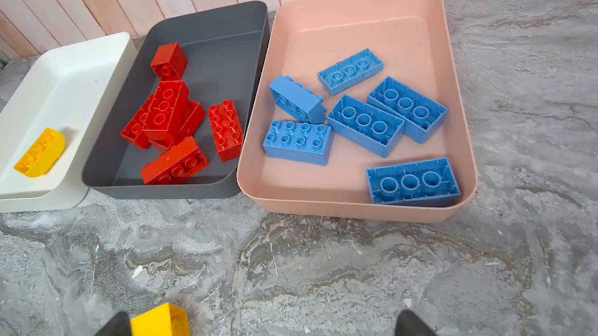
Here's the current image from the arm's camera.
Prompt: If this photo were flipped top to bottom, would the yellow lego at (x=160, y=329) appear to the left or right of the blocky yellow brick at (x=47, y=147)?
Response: Right.

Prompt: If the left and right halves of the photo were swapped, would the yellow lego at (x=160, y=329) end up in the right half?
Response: Yes.

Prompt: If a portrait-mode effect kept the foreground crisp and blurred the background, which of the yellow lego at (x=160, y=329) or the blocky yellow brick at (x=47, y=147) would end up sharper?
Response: The yellow lego.

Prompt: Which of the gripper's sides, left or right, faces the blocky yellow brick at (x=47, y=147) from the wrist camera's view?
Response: Left.

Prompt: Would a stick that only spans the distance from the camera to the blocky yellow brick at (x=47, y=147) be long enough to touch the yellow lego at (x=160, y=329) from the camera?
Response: Yes.

